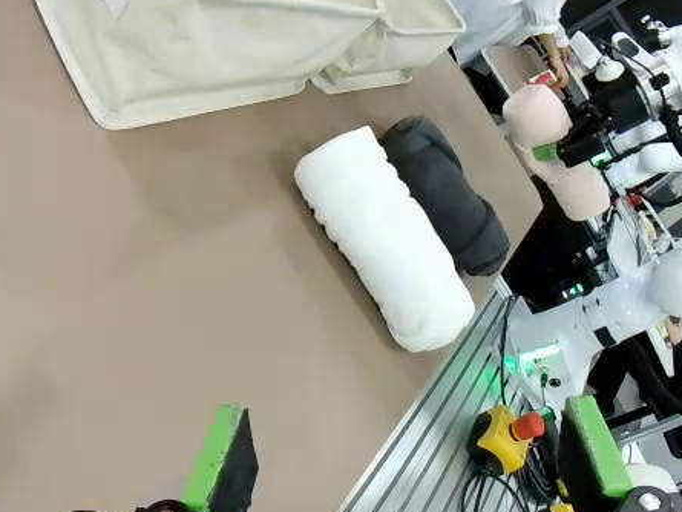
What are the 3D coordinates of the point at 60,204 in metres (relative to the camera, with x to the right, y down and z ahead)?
(-0.183, -0.033, 0.328)

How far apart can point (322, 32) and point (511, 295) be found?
0.821 metres

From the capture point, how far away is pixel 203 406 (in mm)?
342

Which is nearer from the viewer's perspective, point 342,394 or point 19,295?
point 19,295

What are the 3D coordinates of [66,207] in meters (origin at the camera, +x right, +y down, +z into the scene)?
(-0.179, -0.031, 0.331)

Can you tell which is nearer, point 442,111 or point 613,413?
point 442,111

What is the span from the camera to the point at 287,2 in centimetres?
36.7

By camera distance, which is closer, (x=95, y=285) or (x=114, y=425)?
(x=114, y=425)

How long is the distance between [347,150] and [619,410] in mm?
2654

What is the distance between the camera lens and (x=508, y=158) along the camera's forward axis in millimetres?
1056

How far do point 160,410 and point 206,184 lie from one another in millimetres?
188

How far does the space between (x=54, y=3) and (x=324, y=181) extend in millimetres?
277

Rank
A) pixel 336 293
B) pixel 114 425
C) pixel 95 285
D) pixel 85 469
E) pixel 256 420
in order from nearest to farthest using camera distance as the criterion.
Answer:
pixel 85 469 → pixel 114 425 → pixel 95 285 → pixel 256 420 → pixel 336 293

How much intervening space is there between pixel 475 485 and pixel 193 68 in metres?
0.662

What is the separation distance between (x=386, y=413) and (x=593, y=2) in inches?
189.84

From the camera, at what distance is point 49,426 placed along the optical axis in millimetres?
263

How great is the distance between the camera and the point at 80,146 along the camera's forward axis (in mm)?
357

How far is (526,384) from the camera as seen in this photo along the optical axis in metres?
0.947

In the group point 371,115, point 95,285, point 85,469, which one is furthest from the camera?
point 371,115

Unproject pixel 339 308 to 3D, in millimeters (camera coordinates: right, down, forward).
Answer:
(-2, 46, 484)

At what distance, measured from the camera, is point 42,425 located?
0.260 meters

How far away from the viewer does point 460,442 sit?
30.14 inches

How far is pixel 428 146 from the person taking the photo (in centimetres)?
62.4
